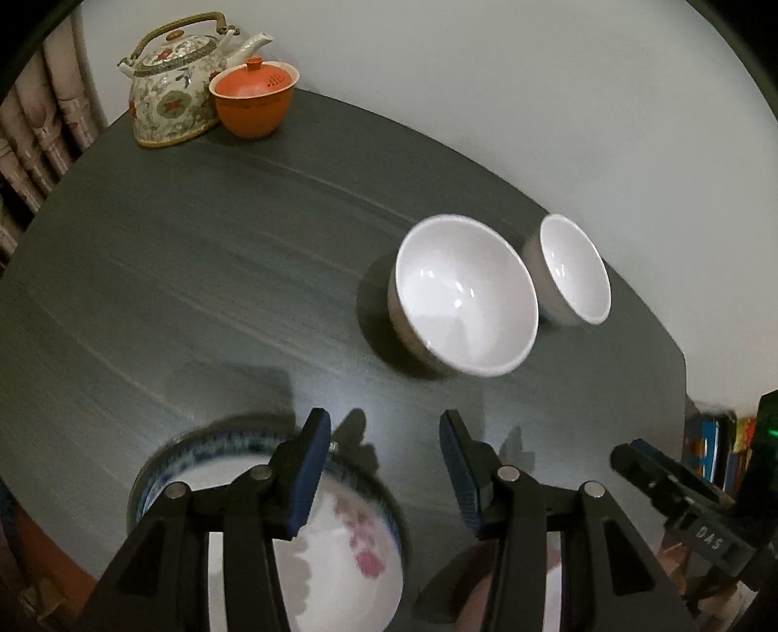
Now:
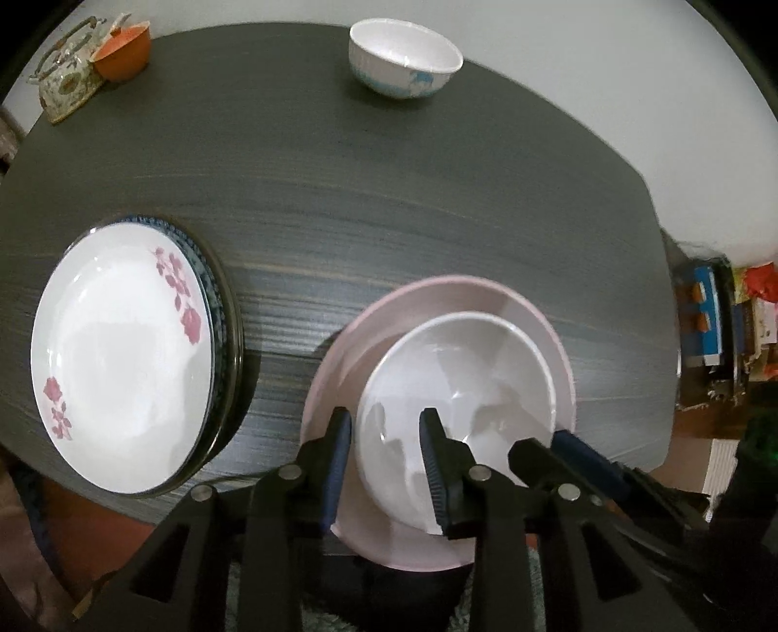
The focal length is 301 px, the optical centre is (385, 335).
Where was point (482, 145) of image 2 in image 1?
[587, 367]
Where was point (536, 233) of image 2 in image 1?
[601, 456]
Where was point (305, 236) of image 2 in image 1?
[442, 474]
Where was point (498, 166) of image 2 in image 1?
[593, 392]
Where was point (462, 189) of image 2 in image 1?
[565, 423]
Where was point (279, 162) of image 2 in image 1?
[430, 381]
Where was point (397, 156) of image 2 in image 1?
[528, 388]
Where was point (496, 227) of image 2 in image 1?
[577, 458]
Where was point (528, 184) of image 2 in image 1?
[608, 407]
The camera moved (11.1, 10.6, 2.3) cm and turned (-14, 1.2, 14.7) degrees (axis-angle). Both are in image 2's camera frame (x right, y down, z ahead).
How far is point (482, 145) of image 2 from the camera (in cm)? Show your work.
In image 1: (587, 367)
Lens distortion: too large to triangulate
Depth by eye ~ 25.1 cm
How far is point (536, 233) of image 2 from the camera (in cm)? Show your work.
In image 1: (601, 456)
Lens distortion: too large to triangulate
Depth by eye ~ 25.4 cm
